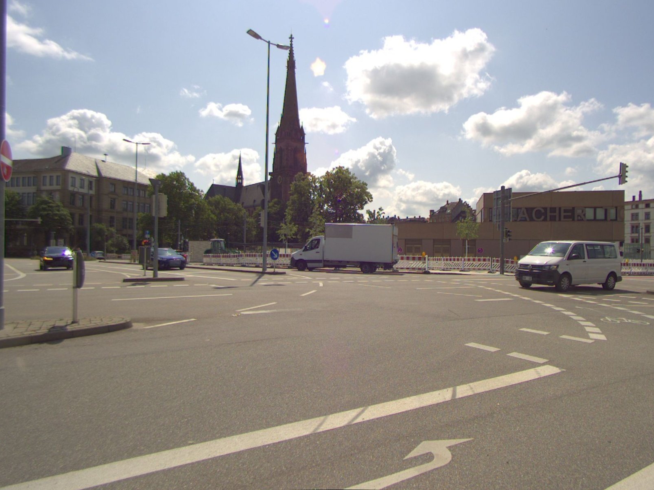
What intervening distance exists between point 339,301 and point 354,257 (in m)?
15.2

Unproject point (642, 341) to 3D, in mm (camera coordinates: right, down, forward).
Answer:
(5242, 1538, 6482)

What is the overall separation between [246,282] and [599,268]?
46.5 feet

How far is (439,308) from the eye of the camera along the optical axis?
30.9ft

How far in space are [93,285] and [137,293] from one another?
2.95 m

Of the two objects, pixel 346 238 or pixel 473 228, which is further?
pixel 473 228

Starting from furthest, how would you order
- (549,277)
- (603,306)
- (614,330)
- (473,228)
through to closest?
(473,228), (549,277), (603,306), (614,330)

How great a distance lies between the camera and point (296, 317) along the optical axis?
7887 millimetres

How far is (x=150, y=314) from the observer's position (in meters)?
7.94

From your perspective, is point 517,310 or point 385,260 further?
point 385,260

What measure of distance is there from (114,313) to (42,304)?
6.81ft

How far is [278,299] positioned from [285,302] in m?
0.56

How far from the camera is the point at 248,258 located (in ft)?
117

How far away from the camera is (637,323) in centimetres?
808

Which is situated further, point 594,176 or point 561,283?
point 594,176

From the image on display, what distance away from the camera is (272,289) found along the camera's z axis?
12105 mm

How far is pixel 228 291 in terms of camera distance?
1152 cm

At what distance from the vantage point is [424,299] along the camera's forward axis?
10843mm

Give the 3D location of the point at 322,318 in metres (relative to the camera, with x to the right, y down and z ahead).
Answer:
(-0.09, 1.39, 7.91)

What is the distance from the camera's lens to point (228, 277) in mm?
16432

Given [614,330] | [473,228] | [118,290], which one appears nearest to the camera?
[614,330]

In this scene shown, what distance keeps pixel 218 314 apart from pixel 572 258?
13889 mm

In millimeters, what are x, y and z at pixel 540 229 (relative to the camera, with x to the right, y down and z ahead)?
(21604, -1543, 39843)
